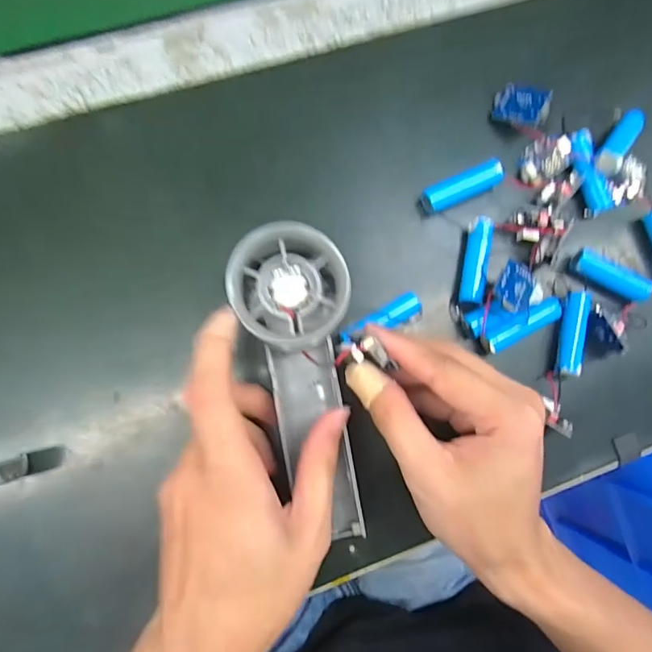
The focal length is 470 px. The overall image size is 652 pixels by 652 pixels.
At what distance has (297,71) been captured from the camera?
11.84 inches

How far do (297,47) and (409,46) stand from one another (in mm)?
71

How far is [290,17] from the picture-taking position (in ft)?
0.986

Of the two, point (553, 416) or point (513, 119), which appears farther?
point (513, 119)

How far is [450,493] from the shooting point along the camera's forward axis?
20.7cm

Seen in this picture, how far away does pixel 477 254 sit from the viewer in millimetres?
278

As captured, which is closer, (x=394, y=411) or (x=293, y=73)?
(x=394, y=411)

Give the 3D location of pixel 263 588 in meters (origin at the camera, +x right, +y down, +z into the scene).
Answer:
(-0.026, 0.112, 0.194)

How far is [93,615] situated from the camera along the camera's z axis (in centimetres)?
26.1

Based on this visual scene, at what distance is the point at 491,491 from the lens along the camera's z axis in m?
0.200

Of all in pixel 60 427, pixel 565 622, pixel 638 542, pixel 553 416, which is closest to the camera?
pixel 565 622

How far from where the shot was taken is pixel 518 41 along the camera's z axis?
311 millimetres

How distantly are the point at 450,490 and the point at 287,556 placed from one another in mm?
79

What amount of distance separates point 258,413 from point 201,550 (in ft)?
0.247

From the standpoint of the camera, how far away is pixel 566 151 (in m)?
0.287

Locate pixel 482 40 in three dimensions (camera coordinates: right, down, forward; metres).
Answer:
(0.103, -0.185, 0.309)

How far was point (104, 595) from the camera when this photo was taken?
26.6 cm

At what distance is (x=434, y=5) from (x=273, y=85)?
4.63 inches

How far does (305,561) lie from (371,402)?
3.06 inches

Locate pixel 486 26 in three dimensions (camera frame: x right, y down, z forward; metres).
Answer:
(0.106, -0.195, 0.311)

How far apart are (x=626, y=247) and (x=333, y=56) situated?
0.747 ft

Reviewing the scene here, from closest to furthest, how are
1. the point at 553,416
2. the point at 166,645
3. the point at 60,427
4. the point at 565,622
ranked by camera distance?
the point at 166,645, the point at 565,622, the point at 553,416, the point at 60,427
